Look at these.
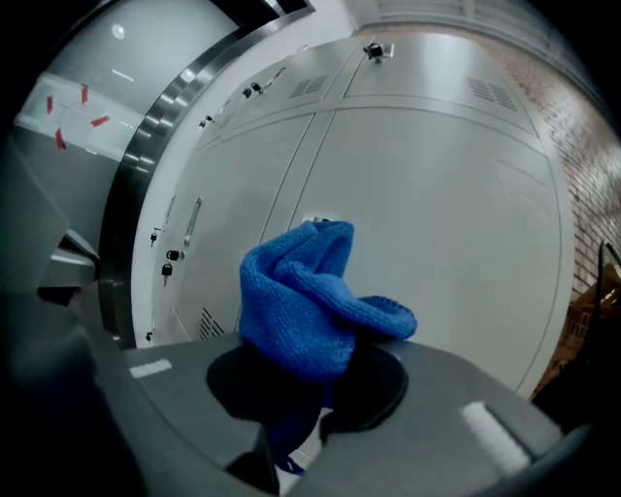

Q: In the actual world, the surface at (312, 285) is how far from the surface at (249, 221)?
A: As the crow flies, the surface at (312, 285) to the surface at (249, 221) is 13.8 cm.
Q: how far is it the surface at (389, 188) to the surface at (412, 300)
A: Measured point to point, the surface at (389, 188) and the surface at (412, 300) are 8.5 cm apart.
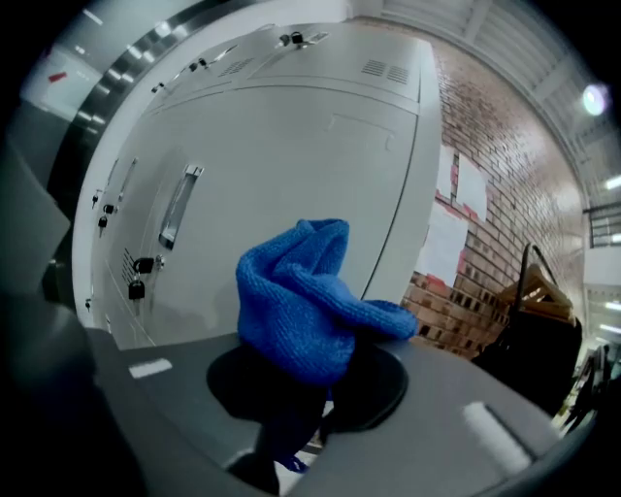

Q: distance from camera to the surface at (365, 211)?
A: The estimated depth of the surface at (365, 211) from the camera is 10.9 cm.
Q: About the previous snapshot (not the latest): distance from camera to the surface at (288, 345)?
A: The depth at the surface at (288, 345) is 5.4 cm.
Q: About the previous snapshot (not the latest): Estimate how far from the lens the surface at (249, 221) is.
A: From where the picture was taken, the surface at (249, 221) is about 16.9 cm away.
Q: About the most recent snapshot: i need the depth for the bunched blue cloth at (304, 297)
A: The camera sees the bunched blue cloth at (304, 297) at a depth of 6.7 cm.
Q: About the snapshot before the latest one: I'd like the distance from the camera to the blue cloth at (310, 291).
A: The distance from the camera to the blue cloth at (310, 291) comes out to 6.5 cm.
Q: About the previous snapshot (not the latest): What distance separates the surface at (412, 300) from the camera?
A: The surface at (412, 300) is at a depth of 8.6 cm.
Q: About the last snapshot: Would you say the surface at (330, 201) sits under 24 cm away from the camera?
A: yes
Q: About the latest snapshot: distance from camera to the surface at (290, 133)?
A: Seen from the camera, the surface at (290, 133) lies at a depth of 12.3 cm.
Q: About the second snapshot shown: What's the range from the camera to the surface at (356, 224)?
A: Seen from the camera, the surface at (356, 224) lies at a depth of 10.9 cm.
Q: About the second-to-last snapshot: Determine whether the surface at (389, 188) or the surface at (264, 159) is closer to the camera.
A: Between the surface at (389, 188) and the surface at (264, 159), the one that comes first in depth is the surface at (389, 188).
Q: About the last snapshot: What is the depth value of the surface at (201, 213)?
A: The depth of the surface at (201, 213) is 13.1 cm.
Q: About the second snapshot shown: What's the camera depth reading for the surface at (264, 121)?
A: The range from the camera to the surface at (264, 121) is 12.9 cm.
